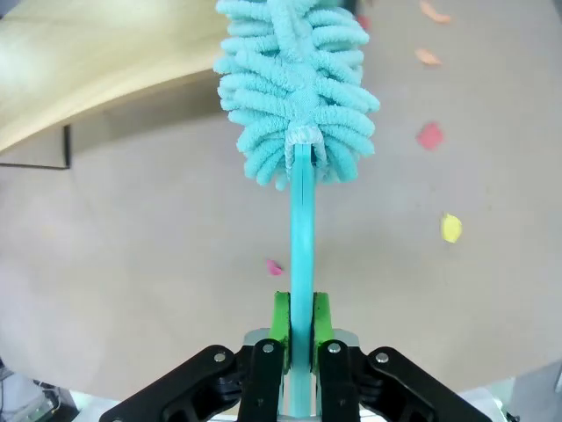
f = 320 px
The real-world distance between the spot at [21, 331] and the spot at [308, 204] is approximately sixty-seven centimetres.
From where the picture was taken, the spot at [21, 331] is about forty-six centimetres away.
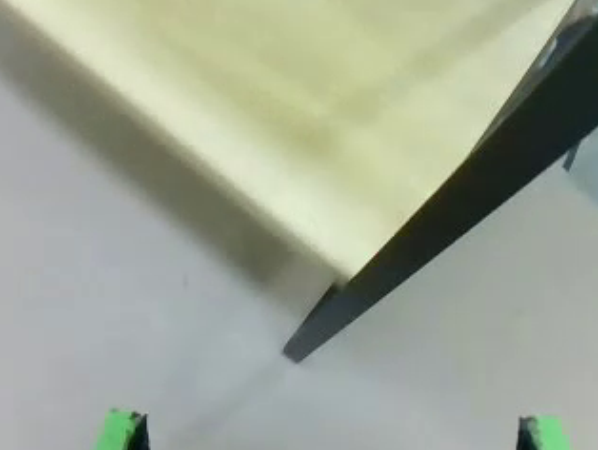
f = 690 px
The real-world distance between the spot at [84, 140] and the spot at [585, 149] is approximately one hundred thirty-four centimetres.
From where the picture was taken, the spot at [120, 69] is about twenty-three centimetres away.
